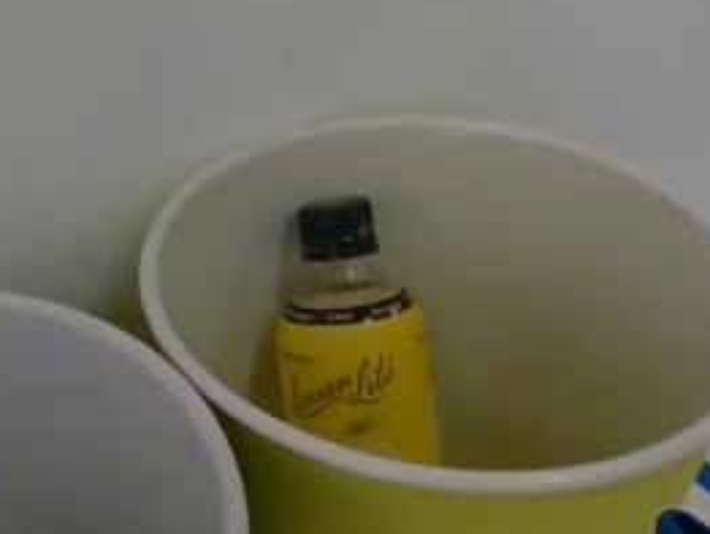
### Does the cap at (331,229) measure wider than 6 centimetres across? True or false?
False.

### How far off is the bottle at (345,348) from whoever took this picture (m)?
0.421 metres.

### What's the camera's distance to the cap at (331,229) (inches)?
16.9 inches.

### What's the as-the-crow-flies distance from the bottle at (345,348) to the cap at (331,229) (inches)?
1.9 inches.

